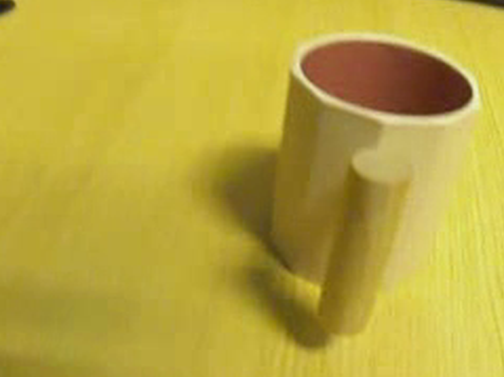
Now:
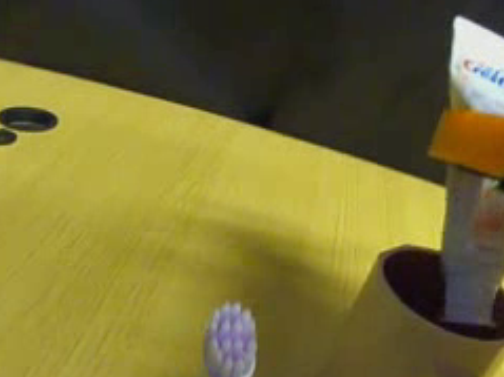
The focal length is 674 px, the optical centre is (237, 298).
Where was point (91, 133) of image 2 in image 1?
[49, 9]
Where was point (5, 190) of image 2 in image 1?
out of view
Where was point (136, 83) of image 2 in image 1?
out of view
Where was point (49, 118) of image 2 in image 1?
[6, 4]
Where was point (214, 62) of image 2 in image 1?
out of view
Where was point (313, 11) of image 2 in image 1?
out of view
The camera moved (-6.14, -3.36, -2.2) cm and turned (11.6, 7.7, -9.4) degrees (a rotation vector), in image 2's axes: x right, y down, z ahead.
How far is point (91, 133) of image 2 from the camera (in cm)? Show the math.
Same point in image 1: (49, 9)
Lens distortion: too large to triangulate
Depth by eye ≈ 55.3 cm
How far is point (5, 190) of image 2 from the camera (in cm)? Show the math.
Same point in image 1: out of view, so can't triangulate
Depth by eye ≈ 44.7 cm
